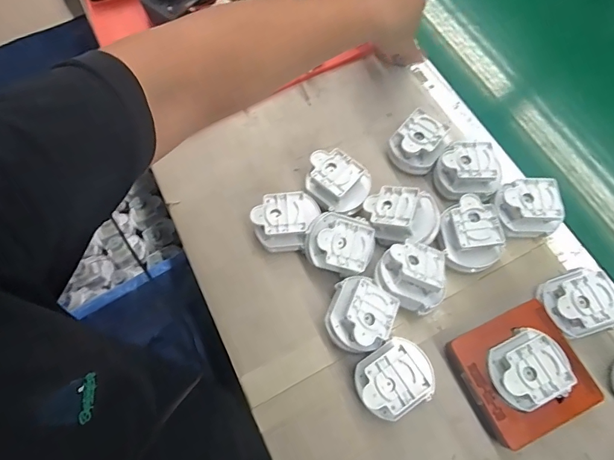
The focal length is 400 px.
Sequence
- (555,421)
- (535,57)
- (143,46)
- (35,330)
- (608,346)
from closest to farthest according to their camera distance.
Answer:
(35,330), (143,46), (555,421), (608,346), (535,57)

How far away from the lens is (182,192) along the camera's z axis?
18.56 inches

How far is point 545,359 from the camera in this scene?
34.5 cm

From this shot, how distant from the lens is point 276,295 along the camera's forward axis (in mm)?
437

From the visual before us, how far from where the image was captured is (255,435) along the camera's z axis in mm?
386

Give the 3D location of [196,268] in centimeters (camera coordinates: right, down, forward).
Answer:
(-11.8, 4.0, 43.8)

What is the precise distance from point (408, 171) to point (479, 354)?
20.7 centimetres

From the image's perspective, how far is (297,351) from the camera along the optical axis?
1.357 ft

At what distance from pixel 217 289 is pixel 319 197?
14.7cm

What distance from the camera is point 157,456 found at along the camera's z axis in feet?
1.21

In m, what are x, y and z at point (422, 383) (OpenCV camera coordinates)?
(0.099, 0.132, 0.352)

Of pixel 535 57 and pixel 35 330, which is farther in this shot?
pixel 535 57

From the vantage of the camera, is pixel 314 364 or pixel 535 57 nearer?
pixel 314 364

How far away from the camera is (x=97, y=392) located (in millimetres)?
256

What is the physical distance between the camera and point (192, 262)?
17.36 inches

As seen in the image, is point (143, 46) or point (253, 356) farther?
point (253, 356)

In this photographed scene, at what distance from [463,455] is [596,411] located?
0.437 feet

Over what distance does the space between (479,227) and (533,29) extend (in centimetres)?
76.0

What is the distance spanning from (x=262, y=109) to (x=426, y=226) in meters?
0.26

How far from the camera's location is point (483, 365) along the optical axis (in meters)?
0.37

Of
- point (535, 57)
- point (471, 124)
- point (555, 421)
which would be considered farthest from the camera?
point (535, 57)

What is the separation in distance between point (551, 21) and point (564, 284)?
72.9 cm

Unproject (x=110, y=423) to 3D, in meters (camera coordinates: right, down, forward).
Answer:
(-0.124, 0.122, 0.263)
